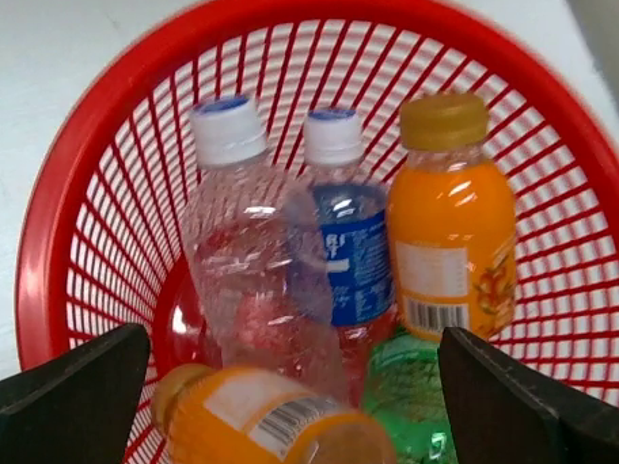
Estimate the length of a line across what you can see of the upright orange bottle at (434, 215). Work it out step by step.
True size ≈ 5.9 cm
Opposite edges: (388, 217), (514, 214)
Size in the image = √((514 - 388)² + (217 - 214)²) = 126 px
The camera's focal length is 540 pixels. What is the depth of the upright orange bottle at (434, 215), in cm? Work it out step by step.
Depth = focal length × true size / size in the image = 540 × 5.9 / 126 = 25.3 cm
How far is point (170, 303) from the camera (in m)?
0.34
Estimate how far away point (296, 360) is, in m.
0.25
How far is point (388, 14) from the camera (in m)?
0.24
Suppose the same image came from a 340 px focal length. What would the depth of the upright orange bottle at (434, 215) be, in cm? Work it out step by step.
Depth = focal length × true size / size in the image = 340 × 5.9 / 126 = 15.9 cm
